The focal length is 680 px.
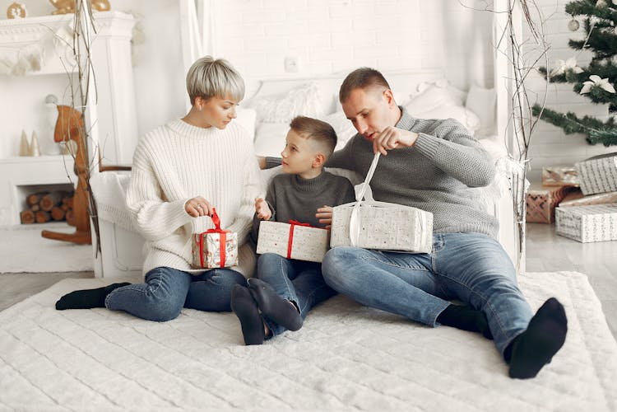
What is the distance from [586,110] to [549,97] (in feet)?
0.77

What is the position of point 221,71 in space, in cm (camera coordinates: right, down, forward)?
(-28, -44, 221)

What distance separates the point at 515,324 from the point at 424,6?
8.90 feet

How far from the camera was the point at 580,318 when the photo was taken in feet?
6.55

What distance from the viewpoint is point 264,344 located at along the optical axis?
1828mm

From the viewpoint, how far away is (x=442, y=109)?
3.64m

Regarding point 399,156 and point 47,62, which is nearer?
point 399,156

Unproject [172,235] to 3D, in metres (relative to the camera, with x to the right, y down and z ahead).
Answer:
(-0.46, 0.10, 2.31)

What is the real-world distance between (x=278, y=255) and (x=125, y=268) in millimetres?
944

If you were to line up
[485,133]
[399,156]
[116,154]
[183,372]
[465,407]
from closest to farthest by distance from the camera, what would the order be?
[465,407] → [183,372] → [399,156] → [485,133] → [116,154]

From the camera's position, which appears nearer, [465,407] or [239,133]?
[465,407]

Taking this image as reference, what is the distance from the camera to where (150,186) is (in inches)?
91.4

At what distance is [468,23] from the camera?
12.7ft

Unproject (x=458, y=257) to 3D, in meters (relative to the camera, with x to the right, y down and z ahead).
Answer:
(0.44, 0.15, 1.96)

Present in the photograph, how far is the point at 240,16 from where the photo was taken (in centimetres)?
409

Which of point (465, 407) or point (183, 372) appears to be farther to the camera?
point (183, 372)

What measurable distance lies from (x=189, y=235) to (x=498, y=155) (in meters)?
1.29

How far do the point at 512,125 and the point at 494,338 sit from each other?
4.32ft

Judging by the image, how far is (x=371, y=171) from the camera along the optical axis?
79.4 inches

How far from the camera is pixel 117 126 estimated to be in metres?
4.37

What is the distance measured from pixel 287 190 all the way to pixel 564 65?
1.90m

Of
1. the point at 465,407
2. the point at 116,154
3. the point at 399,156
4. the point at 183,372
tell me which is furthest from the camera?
the point at 116,154

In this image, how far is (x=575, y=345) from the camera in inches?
67.9
